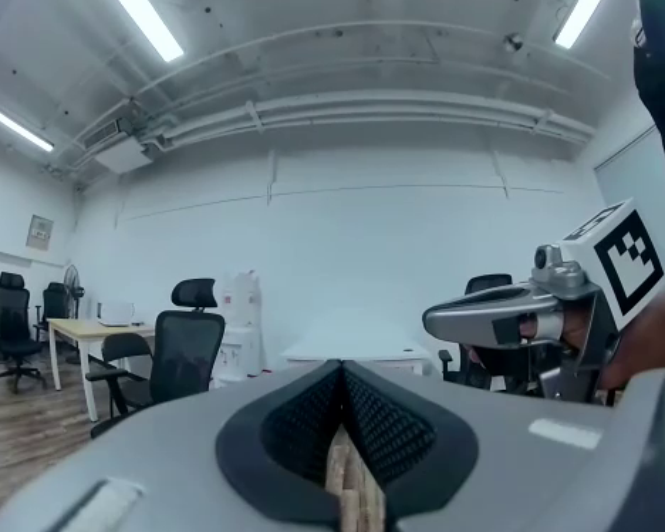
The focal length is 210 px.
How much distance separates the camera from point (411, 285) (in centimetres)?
176.3

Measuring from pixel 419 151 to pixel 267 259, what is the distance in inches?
74.19

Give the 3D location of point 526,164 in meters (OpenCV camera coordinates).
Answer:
(2.259, -1.186, 1.832)

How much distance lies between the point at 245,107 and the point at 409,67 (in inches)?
70.96

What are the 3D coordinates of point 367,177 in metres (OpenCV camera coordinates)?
(0.336, -0.866, 1.978)

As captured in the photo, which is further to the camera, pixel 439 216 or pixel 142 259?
pixel 142 259

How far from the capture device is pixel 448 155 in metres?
1.939

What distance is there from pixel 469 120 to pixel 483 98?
256mm

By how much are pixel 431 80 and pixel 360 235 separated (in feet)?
6.778

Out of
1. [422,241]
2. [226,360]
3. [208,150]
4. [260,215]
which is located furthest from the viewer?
[208,150]

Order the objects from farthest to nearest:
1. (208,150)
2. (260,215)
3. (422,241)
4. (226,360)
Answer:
1. (208,150)
2. (260,215)
3. (422,241)
4. (226,360)

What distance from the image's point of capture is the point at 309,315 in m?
1.818

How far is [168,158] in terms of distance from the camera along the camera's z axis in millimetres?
2360

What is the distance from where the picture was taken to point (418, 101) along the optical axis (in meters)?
1.540

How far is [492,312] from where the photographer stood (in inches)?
4.83

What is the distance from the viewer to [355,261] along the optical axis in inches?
72.72

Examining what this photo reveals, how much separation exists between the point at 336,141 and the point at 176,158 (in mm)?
2138

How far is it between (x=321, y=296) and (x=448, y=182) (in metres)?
1.646

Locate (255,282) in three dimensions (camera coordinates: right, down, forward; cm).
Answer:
(-68.9, 14.7, 185.1)

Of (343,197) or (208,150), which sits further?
(208,150)

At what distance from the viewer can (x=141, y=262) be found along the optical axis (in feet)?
6.988

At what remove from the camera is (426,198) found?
73.89 inches
